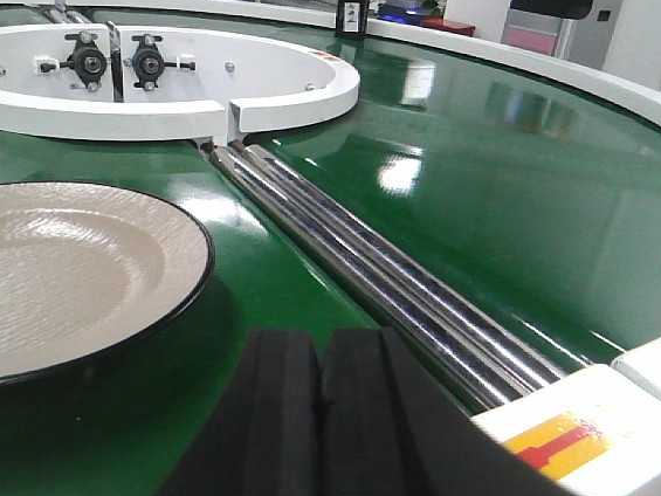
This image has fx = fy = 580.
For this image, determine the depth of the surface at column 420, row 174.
roughly 65.0 centimeters
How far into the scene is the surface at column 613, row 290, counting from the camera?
roughly 46.3 centimeters
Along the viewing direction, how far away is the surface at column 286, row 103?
roughly 71.6 centimeters
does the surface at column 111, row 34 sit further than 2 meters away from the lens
no
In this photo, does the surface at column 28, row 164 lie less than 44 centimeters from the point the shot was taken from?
no
